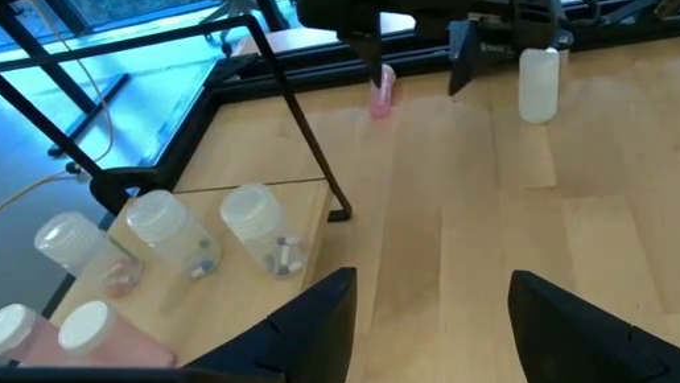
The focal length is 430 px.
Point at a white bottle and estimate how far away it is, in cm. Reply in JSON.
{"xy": [164, 225], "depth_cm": 26.4}
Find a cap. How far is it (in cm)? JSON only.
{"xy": [3, 332], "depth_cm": 22.4}
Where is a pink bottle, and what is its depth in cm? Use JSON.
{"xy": [99, 337], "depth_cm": 21.4}
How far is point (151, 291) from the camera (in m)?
0.305
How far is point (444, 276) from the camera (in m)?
0.313
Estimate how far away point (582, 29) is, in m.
0.430
